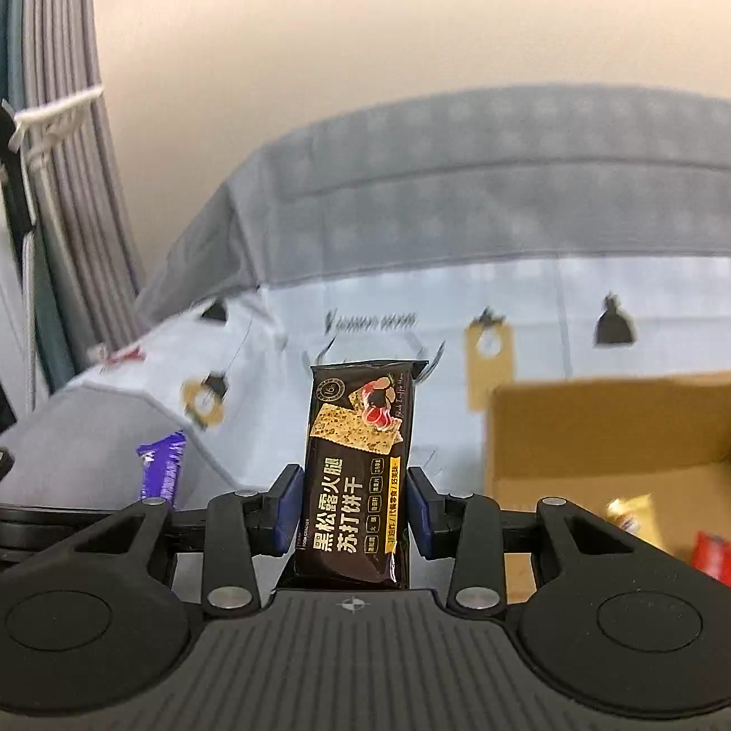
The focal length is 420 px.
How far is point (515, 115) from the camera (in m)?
0.461
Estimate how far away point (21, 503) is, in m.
0.243
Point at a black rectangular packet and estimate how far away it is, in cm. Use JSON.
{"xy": [353, 529], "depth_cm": 11.7}
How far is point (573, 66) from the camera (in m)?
0.502
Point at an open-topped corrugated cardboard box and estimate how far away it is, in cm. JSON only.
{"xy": [700, 422], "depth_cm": 28.6}
